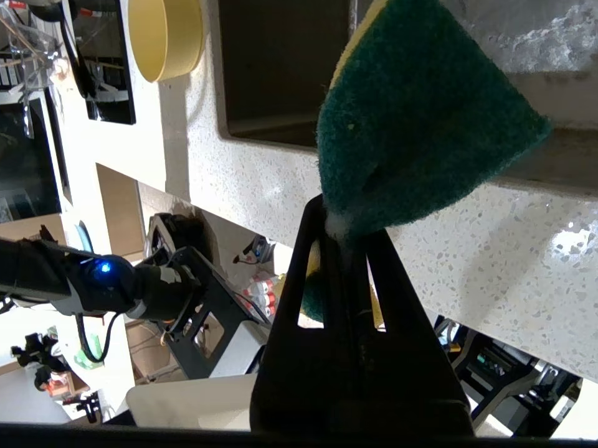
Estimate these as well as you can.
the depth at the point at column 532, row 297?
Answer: 0.228 metres
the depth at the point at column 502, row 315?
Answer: 0.244 metres
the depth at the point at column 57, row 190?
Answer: 1.307 metres
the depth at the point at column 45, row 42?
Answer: 1.031 metres
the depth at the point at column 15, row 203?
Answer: 1.234 metres
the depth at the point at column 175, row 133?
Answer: 0.566 metres
